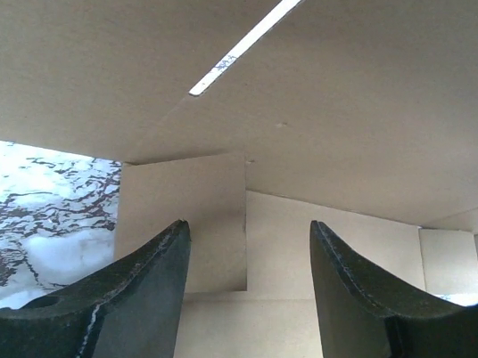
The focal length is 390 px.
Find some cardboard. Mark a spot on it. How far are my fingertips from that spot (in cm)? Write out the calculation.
Where the fingertips would meet: at (248, 229), depth: about 14.9 cm
Cardboard: at (192, 190), depth: about 17.0 cm
Ahead = object depth - fingertip depth = 17.0 - 14.9 = 2.1 cm
Right of the fingertips: about -2.6 cm
Down from the fingertips: about -1.5 cm
Straight-line distance = sqrt(ahead^2 + right^2 + down^2) = sqrt(2.1^2 + (-2.6)^2 + (-1.5)^2) = 3.7 cm
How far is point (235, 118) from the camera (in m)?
0.146
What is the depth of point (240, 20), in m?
0.101
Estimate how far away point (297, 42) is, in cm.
11.0
